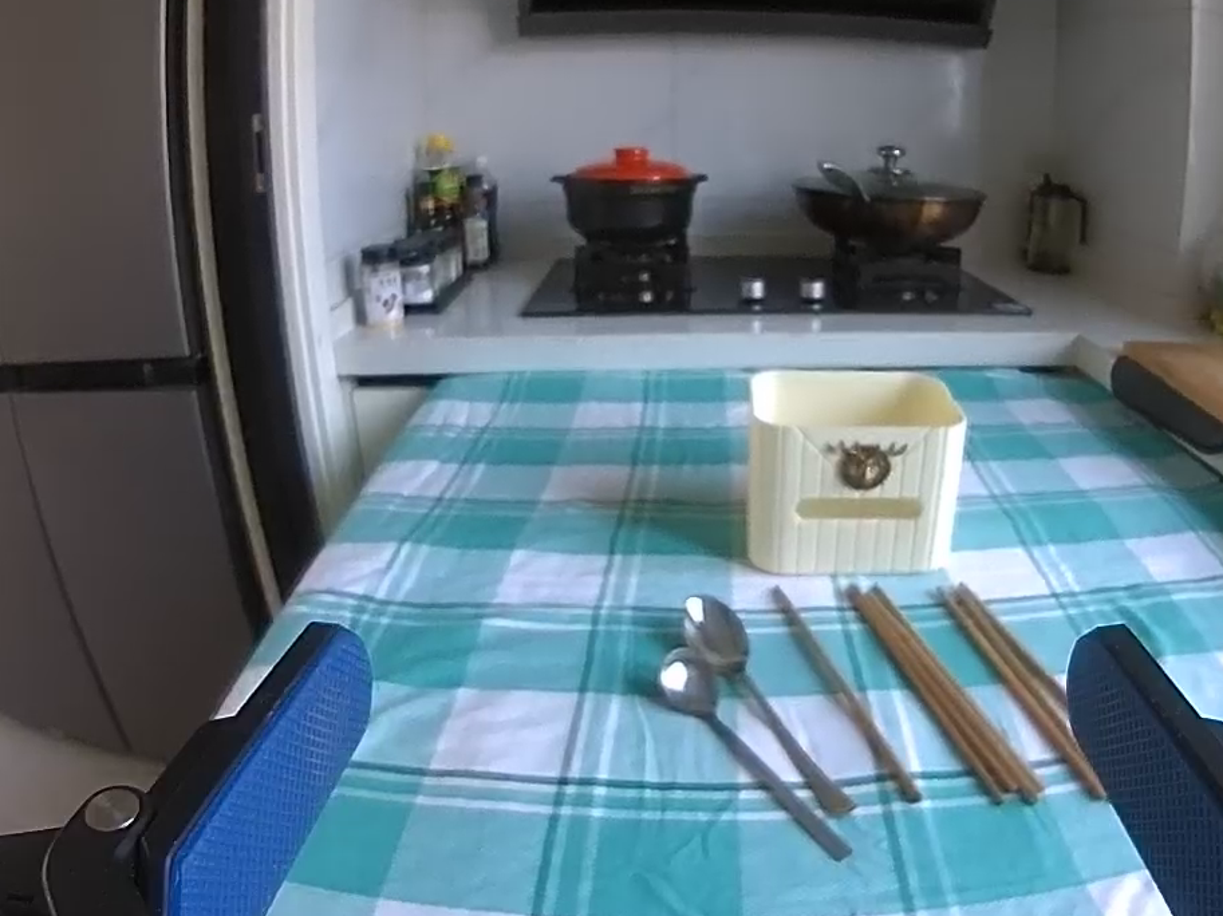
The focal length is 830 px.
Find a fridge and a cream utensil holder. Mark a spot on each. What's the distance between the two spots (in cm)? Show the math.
Fridge: at (123, 484), depth ≈ 102.3 cm
Cream utensil holder: at (853, 460), depth ≈ 60.2 cm
Gap across the image ≈ 101.0 cm
Depth gap = 102.3 - 60.2 = 42.1 cm
Distance = √(gap across the image² + depth gap²) = √(101.0² + 42.1²) = 109.4 cm
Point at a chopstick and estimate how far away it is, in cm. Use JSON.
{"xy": [824, 666], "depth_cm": 52.4}
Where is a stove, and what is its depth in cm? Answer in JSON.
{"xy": [607, 279], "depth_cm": 129.2}
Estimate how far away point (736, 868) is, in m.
0.367
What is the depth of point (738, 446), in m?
0.878
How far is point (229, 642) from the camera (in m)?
1.120
